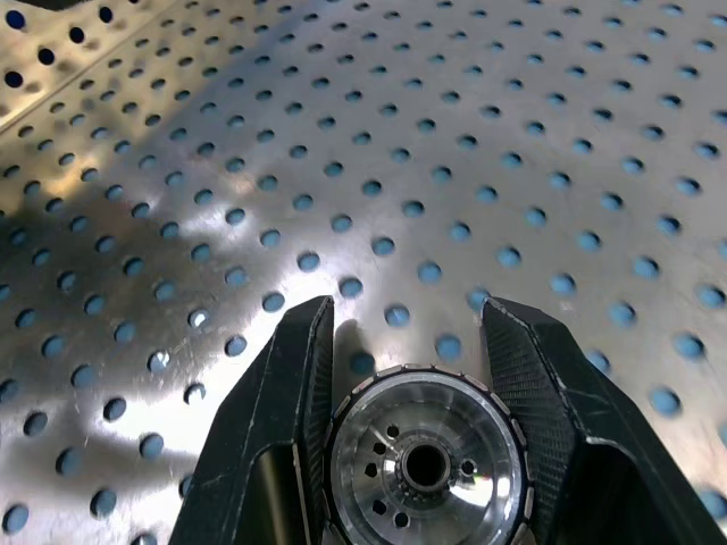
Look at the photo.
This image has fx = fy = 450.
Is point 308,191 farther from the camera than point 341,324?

Yes

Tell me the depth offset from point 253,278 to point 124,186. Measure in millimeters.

25 mm

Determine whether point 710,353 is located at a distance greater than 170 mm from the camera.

No

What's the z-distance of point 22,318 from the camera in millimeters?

130 mm

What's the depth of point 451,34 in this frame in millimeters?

166 mm

